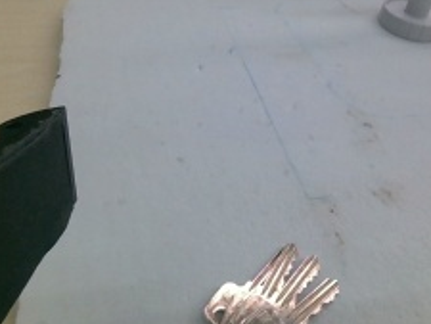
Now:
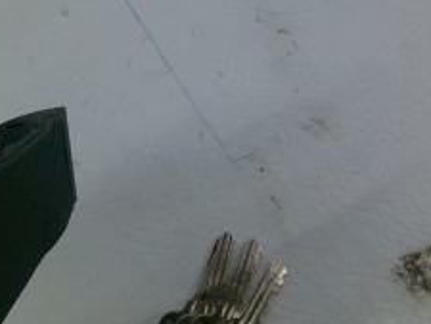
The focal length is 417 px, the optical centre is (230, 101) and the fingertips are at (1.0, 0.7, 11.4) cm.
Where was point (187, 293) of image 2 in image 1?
[247, 278]
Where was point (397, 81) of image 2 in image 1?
out of view
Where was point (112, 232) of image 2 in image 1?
[196, 214]
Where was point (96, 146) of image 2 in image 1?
[200, 154]
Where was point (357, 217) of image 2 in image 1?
[410, 273]
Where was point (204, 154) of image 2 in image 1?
[285, 186]
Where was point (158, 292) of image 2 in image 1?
[222, 271]
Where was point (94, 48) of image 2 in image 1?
[217, 94]
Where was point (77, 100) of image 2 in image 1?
[194, 121]
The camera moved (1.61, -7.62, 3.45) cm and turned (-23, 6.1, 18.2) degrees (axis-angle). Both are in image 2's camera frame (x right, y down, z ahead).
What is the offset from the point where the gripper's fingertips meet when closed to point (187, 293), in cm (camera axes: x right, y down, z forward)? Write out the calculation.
Same point in image 1: (247, 278)
Lens distortion: small
Corrected for the turn = (247, 278) rotated by (23, -6.1, -18.2) degrees = (228, 97)
Shift in y = 97 − 293 = -196 px
Pixels from centre = 97 − 101 = -4 px
Depth = (focal length × move down − pixels from centre × move ahead) / shift = (417 × (-7.62) − (-4) × 3.45) / (-196) = (-3177.54 − (-13.8)) / (-196) = -3163.74 / (-196) = 16.1 cm
Right of the camera = (x − centre x) × depth / focal length = (187 − 230) × 16.1 / 417 = -1.7 cm
Down from the camera = (y − centre y) × depth / focal length = (293 − 101) × 16.1 / 417 = 7.4 cm
From the fingertips = (right, down, depth) − fingertips = (-1.7, 7.4, 16.1) − (1.0, 0.7, 11.4) = (-2.7, 6.7, 4.7) cm
If I closed now, would that point be between the fingertips? no
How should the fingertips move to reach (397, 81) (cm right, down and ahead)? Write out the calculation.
Same point in image 1: out of view, so can't triangulate
Depth by eye ≈ 20.4 cm
Right of the camera = (x − centre x) × depth / focal length = (397 − 230) × 20.4 / 417 = 8.2 cm
Down from the camera = (y − centre y) × depth / focal length = (81 − 101) × 20.4 / 417 = -1.0 cm
From the fingertips = (right, down, depth) − fingertips = (8.2, -1.0, 20.4) − (1.0, 0.7, 11.4) = (7.2, -1.7, 9.0) cm
If I closed now, would that point be between the fingertips? no
